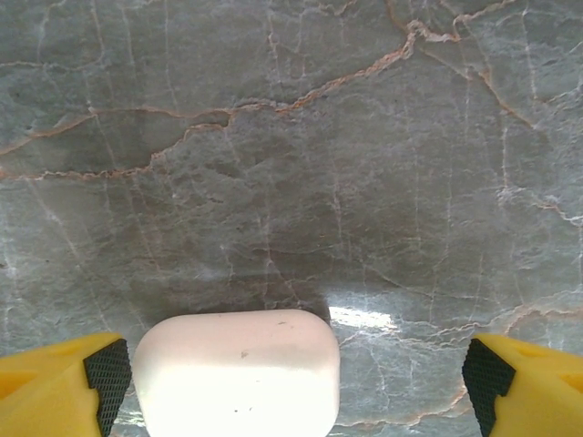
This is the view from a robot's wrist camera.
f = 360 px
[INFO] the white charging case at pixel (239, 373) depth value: 0.094 m
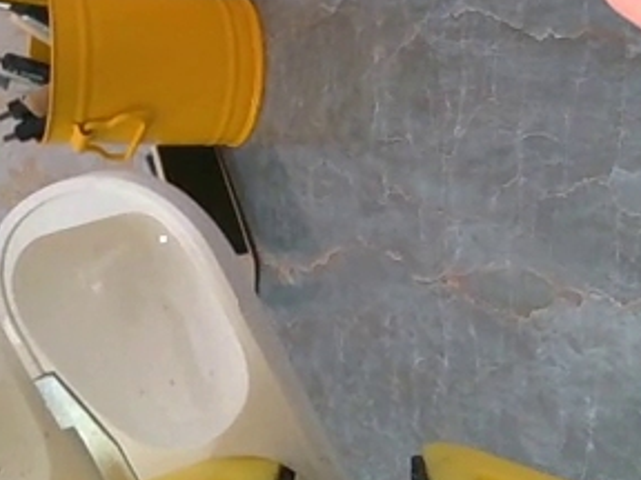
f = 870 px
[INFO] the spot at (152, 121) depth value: 0.472 m
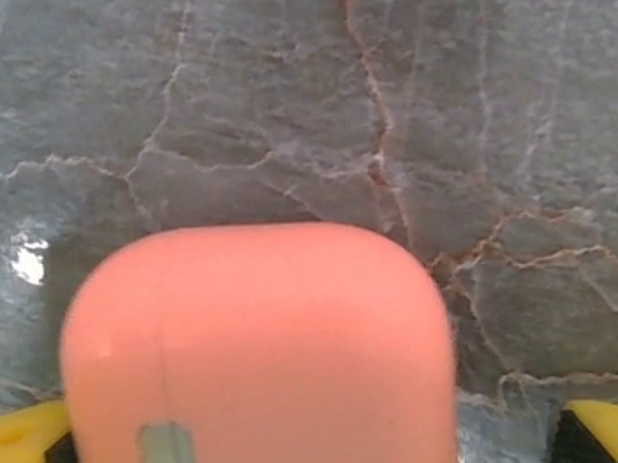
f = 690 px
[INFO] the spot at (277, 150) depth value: 0.085 m
